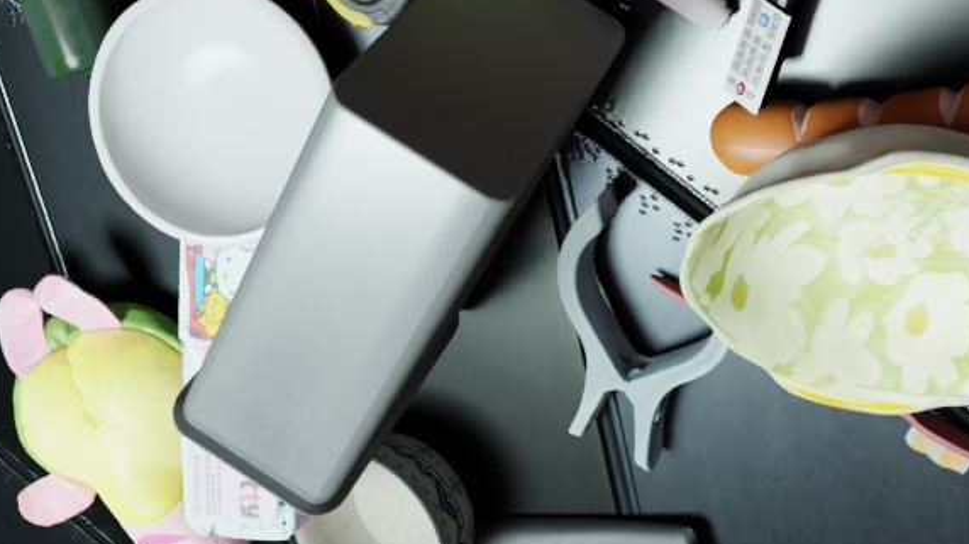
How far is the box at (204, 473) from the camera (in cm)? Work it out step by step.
Edges: (227, 244), (242, 540)
Real size ~ 17.5 cm
Apparent size = sqrt((242 - 227)**2 + (540 - 244)**2) = 296 px
Focal length ~ 1550 px
Distance = focal length * real size / apparent size = 1550 * 17.5 / 296 = 91.6 cm
